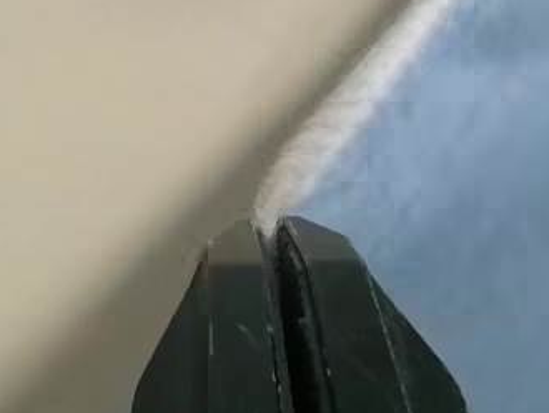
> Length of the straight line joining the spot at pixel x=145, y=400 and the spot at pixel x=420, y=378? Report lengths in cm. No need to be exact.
About 3 cm.
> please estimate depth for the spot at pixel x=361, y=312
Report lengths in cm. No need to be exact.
About 7 cm.
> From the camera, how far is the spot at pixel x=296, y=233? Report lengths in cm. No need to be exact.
About 9 cm.
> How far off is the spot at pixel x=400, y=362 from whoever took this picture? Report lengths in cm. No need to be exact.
About 7 cm.
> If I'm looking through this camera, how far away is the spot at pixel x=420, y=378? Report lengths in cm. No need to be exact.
About 7 cm.
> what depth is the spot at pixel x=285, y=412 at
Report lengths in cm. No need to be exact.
About 7 cm.
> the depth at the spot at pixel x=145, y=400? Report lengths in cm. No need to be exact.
About 6 cm.
